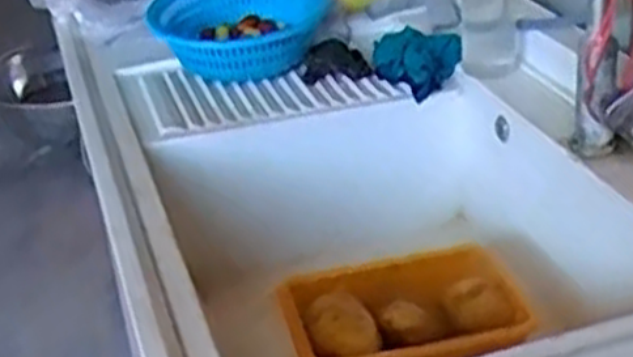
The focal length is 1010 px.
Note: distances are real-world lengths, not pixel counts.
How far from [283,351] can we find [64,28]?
62.1 cm

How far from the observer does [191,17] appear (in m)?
1.46

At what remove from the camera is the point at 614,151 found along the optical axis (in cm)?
109.4

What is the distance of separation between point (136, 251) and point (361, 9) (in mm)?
676

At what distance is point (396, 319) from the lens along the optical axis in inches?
41.40

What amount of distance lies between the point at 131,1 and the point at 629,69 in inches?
33.73

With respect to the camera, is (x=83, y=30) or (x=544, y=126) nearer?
(x=544, y=126)

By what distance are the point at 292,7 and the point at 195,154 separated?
33.2 cm

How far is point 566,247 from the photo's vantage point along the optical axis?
1.42 m

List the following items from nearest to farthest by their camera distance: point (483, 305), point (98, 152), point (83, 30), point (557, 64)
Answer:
point (483, 305) → point (98, 152) → point (557, 64) → point (83, 30)

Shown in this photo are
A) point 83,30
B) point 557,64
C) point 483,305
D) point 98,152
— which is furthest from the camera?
point 83,30

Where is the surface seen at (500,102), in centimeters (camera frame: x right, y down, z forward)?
(24.5, -10.1, 135.7)

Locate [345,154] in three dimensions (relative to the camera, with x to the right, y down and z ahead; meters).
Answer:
(0.039, -0.031, 1.347)

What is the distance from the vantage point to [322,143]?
1332 millimetres

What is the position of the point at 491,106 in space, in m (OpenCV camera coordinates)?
(0.233, -0.096, 1.358)

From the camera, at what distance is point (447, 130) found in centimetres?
136.0

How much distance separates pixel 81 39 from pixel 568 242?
798mm

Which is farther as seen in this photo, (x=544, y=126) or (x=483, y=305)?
(x=544, y=126)

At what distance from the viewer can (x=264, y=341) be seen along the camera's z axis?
1.33 metres

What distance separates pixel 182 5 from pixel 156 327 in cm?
69.6

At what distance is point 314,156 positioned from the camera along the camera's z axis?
133.7 cm

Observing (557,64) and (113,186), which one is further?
(557,64)

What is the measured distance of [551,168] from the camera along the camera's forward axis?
1389 millimetres
